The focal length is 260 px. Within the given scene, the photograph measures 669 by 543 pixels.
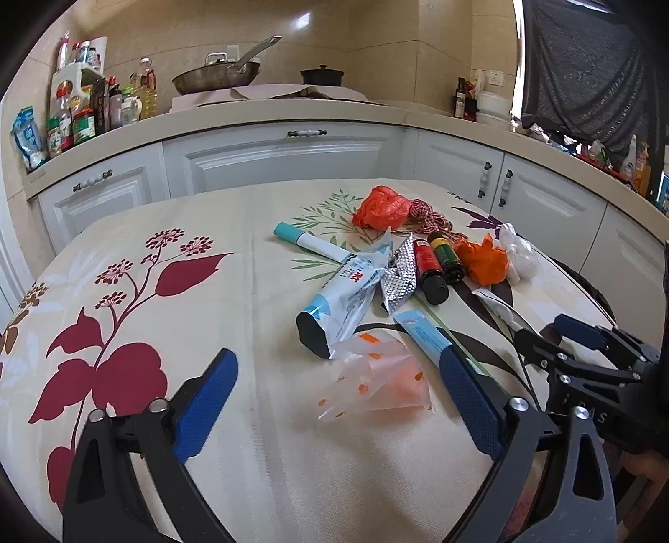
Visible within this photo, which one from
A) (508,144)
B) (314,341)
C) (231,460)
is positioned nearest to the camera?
(231,460)

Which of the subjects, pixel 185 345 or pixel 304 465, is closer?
pixel 304 465

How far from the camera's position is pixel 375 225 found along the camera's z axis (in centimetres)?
25.8

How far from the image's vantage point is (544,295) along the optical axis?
0.210m

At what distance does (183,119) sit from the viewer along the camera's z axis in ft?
1.394

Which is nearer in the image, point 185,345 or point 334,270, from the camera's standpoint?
point 185,345

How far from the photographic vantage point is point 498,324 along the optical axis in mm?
178

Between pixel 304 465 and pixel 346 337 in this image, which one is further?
pixel 346 337

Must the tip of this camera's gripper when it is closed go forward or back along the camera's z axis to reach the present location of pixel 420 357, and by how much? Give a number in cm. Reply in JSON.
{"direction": "forward", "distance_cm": 2.3}

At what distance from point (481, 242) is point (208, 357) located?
1.060ft

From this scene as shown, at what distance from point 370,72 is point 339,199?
3.466ft

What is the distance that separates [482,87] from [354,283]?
53.81 inches

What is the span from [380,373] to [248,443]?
7.5 cm

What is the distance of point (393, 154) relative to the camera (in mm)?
857

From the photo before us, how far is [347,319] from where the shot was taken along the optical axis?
0.164 meters

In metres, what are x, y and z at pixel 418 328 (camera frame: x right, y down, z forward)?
(0.054, 0.032, 0.165)

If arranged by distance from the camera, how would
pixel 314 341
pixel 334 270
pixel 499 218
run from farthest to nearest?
pixel 499 218 → pixel 334 270 → pixel 314 341

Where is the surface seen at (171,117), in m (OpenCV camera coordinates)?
(-0.382, -0.374, 0.403)

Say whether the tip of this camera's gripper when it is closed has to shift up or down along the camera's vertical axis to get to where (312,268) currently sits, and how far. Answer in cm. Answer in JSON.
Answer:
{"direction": "up", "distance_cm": 4.5}

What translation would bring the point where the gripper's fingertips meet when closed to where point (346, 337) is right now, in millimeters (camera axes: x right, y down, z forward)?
(6, 1, 28)

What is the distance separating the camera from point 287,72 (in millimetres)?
904

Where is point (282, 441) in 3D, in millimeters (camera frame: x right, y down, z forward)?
(-27, 79, 106)

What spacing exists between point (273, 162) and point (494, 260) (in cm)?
62.4

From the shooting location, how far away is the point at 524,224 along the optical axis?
0.590 m

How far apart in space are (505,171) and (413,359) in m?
0.743

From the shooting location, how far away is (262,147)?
59.8 cm

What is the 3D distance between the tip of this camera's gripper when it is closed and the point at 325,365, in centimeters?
2.3
